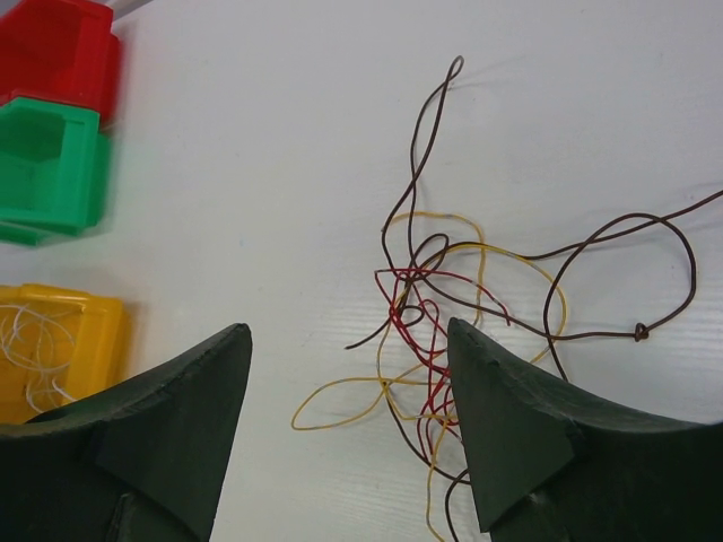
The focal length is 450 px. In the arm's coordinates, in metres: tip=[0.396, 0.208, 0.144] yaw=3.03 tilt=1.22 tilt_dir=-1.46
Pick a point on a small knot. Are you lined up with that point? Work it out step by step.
Small knot: at (641, 330)
Spot straight below the gripper: (464, 358)
Offset right in the image ≈ 0.085 m
Offset up in the image ≈ 0.007 m
Image right, in the arm's axes = (cos(yaw), sin(yaw)) = (cos(3.03), sin(3.03)) = (-0.994, 0.111)
Image up, in the arm's axes = (-sin(yaw), cos(yaw)) = (-0.111, -0.994)
Move = offset right × image right + offset up × image up = 0.085 × (-0.994, 0.111) + 0.007 × (-0.111, -0.994) = (-0.085, 0.002) m
Goal = tip + move = (0.396, 0.208) + (-0.085, 0.002) = (0.311, 0.210) m
Length of the move = √((-0.085)² + 0.002²) = 0.085 m
Lined up (within 0.02 m)? 0.085 ≥ 0.02, so no
